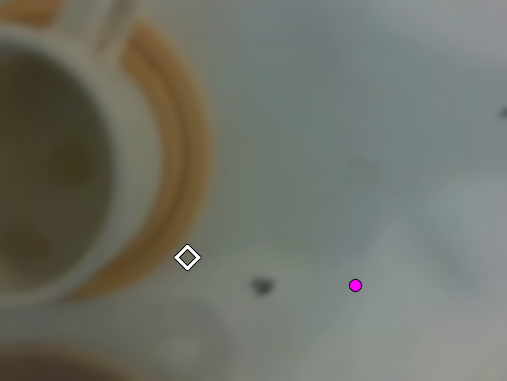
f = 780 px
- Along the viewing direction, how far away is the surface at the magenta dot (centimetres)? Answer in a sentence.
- Along the camera's viewing axis, the surface at the magenta dot is 20.9 cm out.
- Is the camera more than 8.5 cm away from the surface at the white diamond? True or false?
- True
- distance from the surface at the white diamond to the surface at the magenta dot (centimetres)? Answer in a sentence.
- The surface at the magenta dot lies at a distance from the surface at the white diamond of about 4.6 cm.
